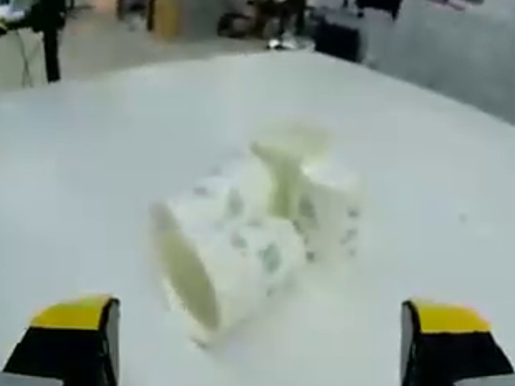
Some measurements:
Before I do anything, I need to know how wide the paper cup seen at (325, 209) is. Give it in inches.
The paper cup seen at (325, 209) measures 2.0 in across.
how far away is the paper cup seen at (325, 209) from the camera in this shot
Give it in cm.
In this image, the depth of the paper cup seen at (325, 209) is roughly 23.2 cm.
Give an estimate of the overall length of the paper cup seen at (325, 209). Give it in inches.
Taking its longest dimension, the paper cup seen at (325, 209) measures about 3.1 in.
